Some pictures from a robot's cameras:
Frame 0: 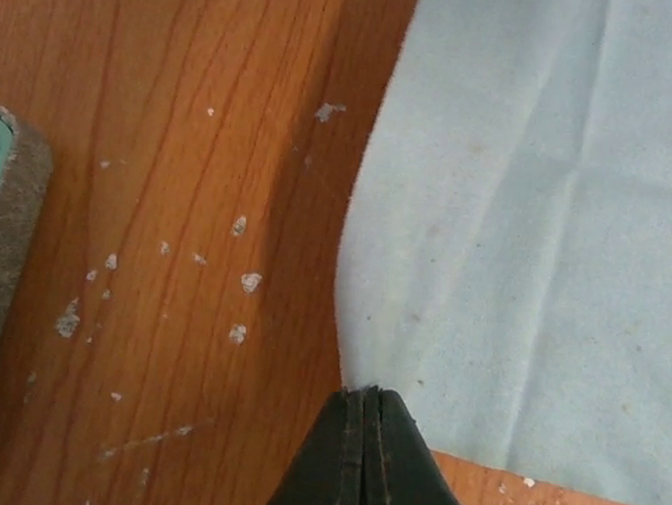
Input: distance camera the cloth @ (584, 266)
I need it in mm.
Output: 127 millimetres
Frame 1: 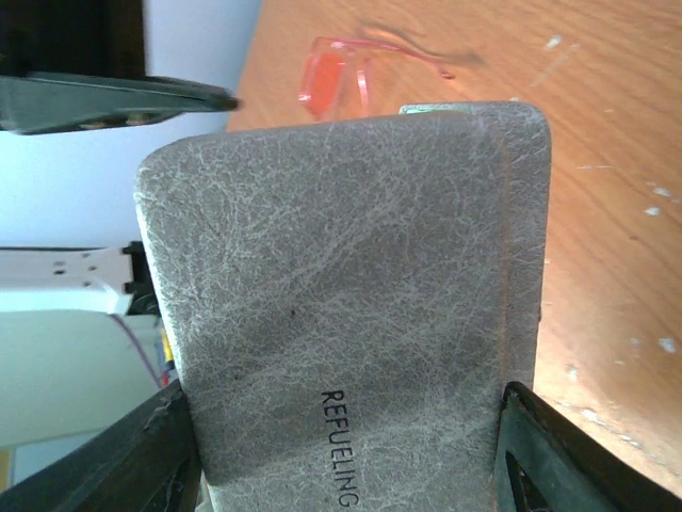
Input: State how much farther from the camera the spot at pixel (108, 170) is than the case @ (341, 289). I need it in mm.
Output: 631 millimetres
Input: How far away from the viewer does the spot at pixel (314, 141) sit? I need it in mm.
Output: 69 millimetres
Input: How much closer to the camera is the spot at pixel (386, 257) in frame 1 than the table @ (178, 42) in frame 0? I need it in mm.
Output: 63 millimetres
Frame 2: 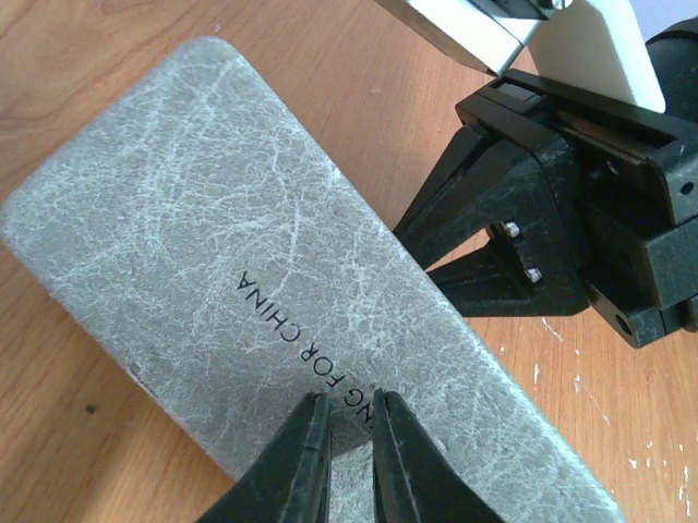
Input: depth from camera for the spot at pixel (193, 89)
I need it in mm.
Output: 86 millimetres
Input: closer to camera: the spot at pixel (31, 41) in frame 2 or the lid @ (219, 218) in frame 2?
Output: The lid @ (219, 218) in frame 2
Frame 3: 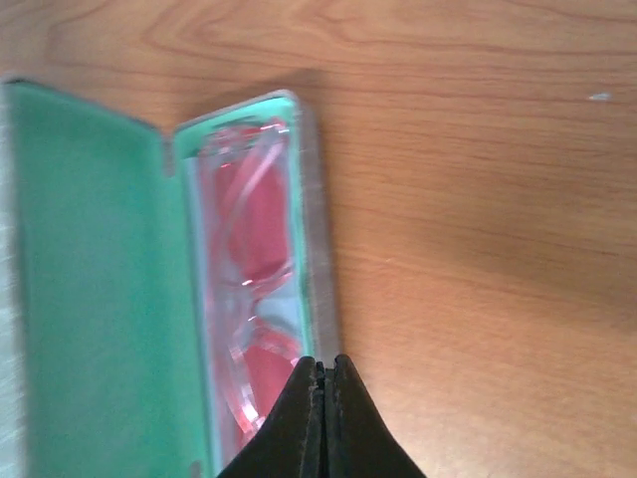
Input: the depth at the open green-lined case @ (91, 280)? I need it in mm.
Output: 135 millimetres
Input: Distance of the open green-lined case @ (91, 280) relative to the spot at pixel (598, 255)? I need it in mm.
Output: 162 millimetres
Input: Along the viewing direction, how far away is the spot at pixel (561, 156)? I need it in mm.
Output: 115 millimetres
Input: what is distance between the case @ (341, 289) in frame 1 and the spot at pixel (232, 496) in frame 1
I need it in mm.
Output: 52 millimetres
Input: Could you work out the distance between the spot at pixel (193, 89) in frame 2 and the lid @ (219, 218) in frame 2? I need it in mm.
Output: 27 millimetres
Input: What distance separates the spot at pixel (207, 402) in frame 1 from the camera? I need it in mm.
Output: 81 millimetres
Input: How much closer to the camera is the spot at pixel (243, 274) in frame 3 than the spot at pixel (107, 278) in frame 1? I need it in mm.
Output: 276 millimetres
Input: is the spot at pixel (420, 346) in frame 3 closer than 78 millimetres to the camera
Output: No
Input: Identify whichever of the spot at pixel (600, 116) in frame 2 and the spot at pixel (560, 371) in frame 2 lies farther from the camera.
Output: The spot at pixel (560, 371) in frame 2
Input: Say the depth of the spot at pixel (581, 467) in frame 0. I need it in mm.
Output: 123 millimetres
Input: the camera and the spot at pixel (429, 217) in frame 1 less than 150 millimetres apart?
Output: Yes
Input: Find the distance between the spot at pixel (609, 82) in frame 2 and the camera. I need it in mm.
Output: 117 millimetres
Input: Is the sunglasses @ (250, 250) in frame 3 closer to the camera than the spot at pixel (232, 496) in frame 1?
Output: No
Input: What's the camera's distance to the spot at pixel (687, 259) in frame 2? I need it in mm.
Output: 105 millimetres
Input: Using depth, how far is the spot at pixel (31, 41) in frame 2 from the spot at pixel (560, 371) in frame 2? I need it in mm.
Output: 276 millimetres
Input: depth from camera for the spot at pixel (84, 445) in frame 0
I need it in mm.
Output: 127 millimetres
